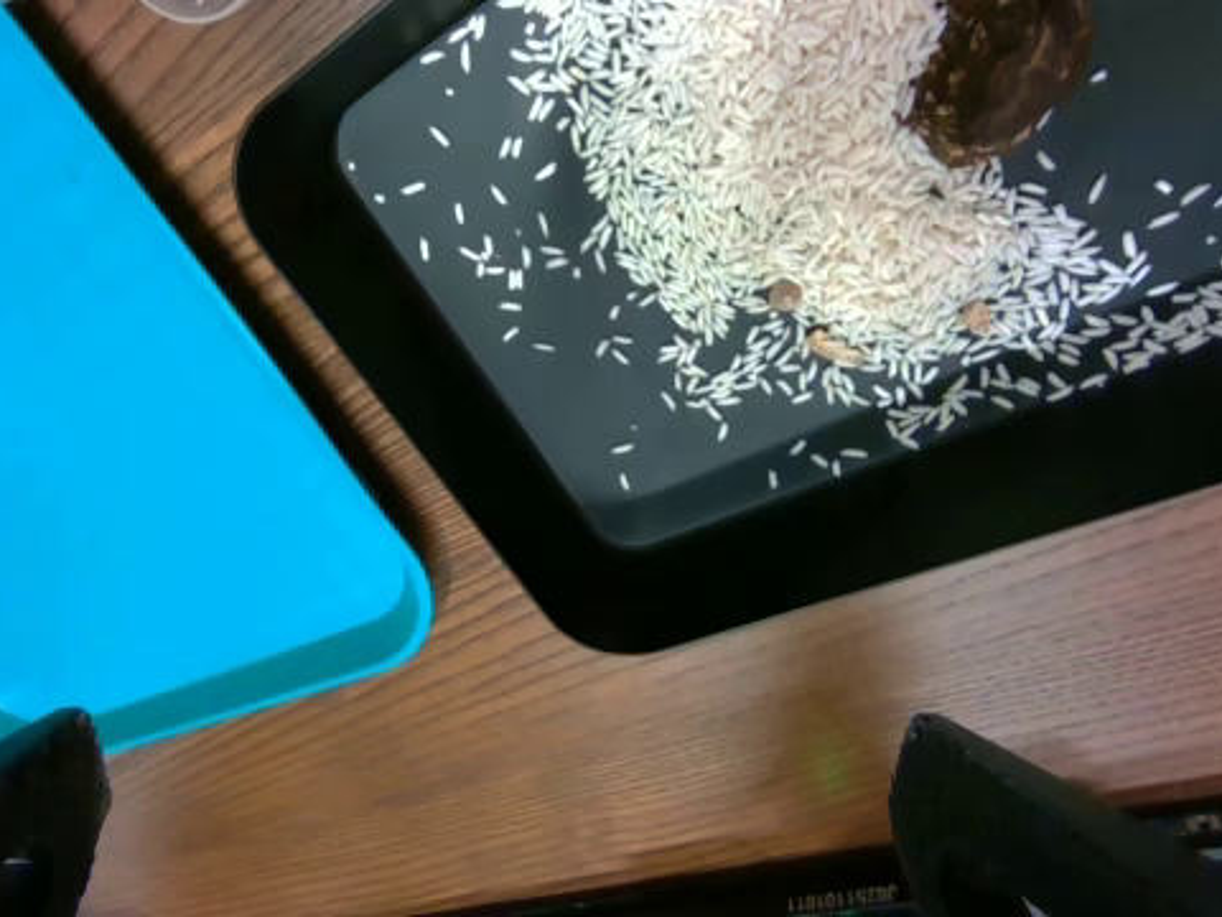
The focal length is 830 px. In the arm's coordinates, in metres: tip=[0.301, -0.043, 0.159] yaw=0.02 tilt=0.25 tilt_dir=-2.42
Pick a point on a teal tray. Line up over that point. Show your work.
Teal tray: pixel (120, 551)
Going straight down, the gripper lands at: (612, 259)
Error right in the image ≈ -0.191 m
Error up in the image ≈ -0.141 m
Image right, in the arm's axes = (cos(yaw), sin(yaw)) = (cos(0.02), sin(0.02)) = (1.000, 0.020)
Image up, in the arm's axes = (-sin(yaw), cos(yaw)) = (-0.020, 1.000)
Move = error right × image right + error up × image up = -0.191 × (1.000, 0.020) + (-0.141) × (-0.020, 1.000) = (-0.188, -0.145) m
Target = tip + move = (0.301, -0.043) + (-0.188, -0.145) = (0.113, -0.188) m
Length of the move = √((-0.188)² + (-0.145)²) = 0.237 m
Lined up before moving (within 0.02 m)? 0.237 ≥ 0.02, so no
